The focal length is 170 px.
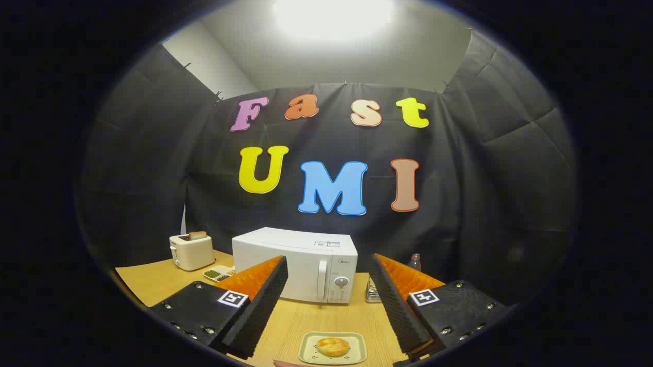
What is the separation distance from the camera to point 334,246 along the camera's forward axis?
48.1 cm

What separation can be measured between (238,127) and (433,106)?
1271 mm

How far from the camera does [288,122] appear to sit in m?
0.93

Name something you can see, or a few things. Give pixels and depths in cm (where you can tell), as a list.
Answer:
- white microwave (297, 261): 42.0 cm
- small divided dish (218, 273): 50.0 cm
- wooden table (305, 321)
- cream toaster (191, 251)
- metal shaker (373, 292)
- small pale square plate (306, 354)

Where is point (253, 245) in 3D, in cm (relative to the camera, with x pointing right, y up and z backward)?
(-21.6, -20.8, -43.3)

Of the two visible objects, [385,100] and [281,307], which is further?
[385,100]

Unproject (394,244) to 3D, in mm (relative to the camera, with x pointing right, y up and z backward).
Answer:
(322, -330, -711)

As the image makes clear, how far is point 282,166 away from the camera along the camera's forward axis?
86.7 centimetres

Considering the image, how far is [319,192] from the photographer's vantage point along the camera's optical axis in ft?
2.67

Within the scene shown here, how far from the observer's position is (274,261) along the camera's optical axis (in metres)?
0.12

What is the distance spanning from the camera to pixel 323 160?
33.32 inches

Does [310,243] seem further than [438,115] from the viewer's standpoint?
No

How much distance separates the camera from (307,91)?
97.5 centimetres

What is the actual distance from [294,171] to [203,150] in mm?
711

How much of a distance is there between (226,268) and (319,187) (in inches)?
25.23

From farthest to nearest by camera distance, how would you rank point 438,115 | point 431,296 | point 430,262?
point 438,115
point 430,262
point 431,296

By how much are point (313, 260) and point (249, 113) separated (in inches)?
42.45

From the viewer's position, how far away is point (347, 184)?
0.80 metres
